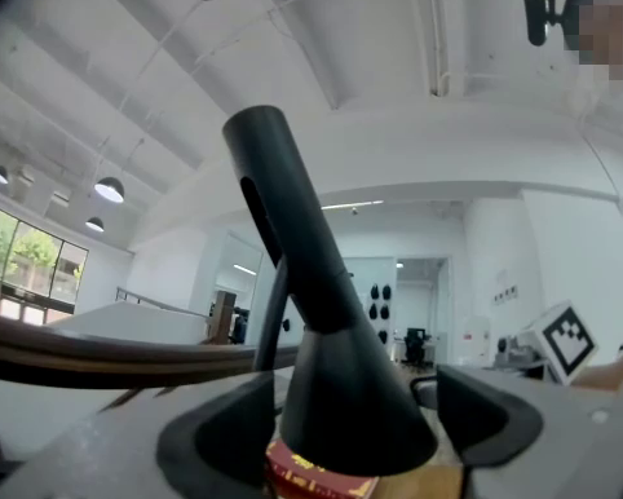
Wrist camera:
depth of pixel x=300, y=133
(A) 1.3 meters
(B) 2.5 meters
B
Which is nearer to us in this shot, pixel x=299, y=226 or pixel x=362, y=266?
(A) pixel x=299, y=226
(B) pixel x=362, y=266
A
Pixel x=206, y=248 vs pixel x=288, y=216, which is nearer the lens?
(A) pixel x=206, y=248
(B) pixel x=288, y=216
B
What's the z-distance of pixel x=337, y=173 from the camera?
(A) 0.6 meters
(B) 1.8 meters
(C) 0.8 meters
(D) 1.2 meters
B
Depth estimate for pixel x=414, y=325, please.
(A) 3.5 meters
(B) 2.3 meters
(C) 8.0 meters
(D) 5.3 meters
A
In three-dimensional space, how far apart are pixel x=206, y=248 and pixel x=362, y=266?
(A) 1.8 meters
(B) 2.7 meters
B
